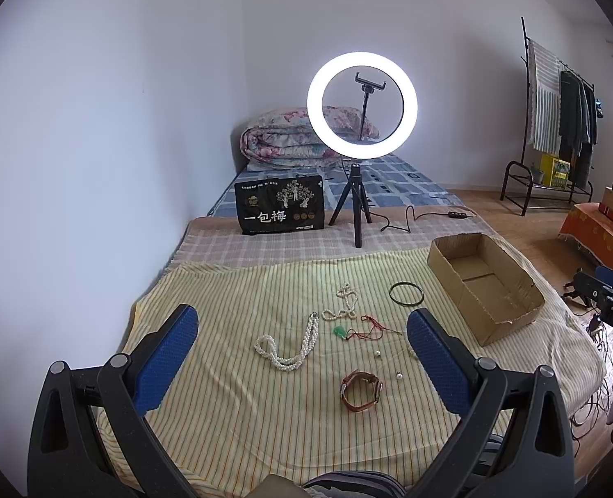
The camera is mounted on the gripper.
Q: I want to know how far the surface at 342,266 is from the camera.
Options: 251mm | 547mm
A: 547mm
Q: I want to know how far the surface at 375,194 is from the camera.
Options: 650mm | 440mm | 959mm | 298mm
A: 959mm
Q: I want to know how far the surface at 224,180 is from the camera.
Options: 1090mm | 2119mm
A: 1090mm
Q: I want to know how far the surface at 89,164 is from the camera.
Options: 149mm | 78mm | 287mm | 40mm
A: 287mm
Q: I want to know how far the surface at 137,170 is from the camera.
Options: 889mm | 213mm | 435mm
A: 435mm
